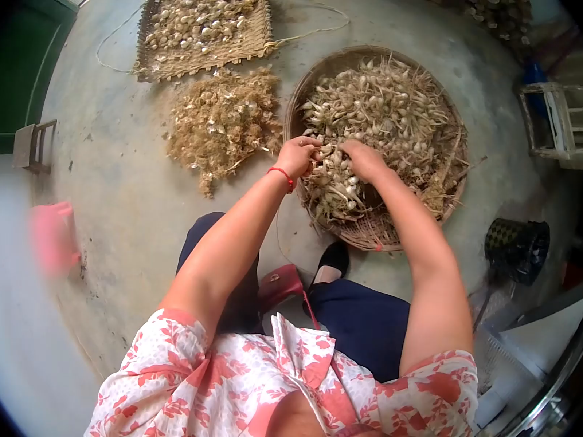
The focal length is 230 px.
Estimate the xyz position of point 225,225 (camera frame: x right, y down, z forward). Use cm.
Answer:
(-9.3, 1.0, 31.0)

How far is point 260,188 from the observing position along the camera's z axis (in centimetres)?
34.3

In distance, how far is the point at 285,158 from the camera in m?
0.378

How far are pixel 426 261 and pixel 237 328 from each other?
42.3cm

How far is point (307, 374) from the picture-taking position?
20.3cm

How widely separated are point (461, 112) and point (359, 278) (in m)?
0.708

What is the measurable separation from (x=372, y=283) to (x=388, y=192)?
0.378 metres

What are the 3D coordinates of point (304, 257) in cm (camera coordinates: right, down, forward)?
(3.8, 11.3, 64.7)

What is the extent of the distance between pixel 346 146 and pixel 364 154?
0.065 meters

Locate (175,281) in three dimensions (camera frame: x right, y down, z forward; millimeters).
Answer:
(-150, 81, 255)

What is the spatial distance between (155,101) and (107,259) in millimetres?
594

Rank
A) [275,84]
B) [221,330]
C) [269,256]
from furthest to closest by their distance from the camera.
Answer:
[269,256] > [275,84] > [221,330]

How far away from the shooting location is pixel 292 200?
23.73 inches

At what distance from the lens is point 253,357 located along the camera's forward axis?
0.713 feet

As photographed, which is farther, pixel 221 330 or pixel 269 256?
pixel 269 256

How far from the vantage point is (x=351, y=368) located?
224mm

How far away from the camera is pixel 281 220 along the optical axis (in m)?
0.592

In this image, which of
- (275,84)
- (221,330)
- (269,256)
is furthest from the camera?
(269,256)

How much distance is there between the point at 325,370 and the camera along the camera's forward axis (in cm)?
21.6

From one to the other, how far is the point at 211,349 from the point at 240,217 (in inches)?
7.30

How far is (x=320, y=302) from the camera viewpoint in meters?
0.511
